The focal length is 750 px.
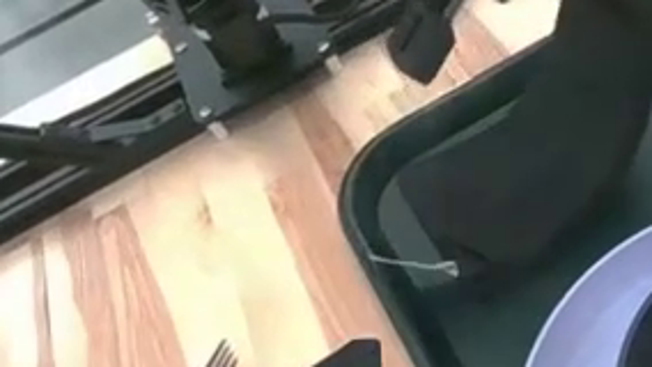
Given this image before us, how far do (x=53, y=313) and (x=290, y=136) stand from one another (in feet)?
0.69

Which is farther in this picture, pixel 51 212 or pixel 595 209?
pixel 51 212

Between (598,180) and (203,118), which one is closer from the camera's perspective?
(598,180)

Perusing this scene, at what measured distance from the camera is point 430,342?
1.363ft

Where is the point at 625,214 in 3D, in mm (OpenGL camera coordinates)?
(176, -18, -417)

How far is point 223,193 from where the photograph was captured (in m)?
0.58

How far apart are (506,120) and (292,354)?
0.21 m

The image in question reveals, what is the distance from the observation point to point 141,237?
0.59 metres

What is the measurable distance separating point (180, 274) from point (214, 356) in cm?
8.4

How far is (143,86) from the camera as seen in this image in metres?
0.70

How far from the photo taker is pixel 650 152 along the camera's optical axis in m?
0.44

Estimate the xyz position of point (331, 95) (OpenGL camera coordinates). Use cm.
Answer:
(0.8, 6.9, -60.9)

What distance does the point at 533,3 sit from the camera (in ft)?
1.91

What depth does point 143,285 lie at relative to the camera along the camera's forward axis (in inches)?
21.81

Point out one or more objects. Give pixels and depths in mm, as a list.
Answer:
- black napkin (531, 145): 477 mm

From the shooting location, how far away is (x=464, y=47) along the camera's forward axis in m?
0.58

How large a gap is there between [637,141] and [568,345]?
161 millimetres

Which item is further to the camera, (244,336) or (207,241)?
(207,241)
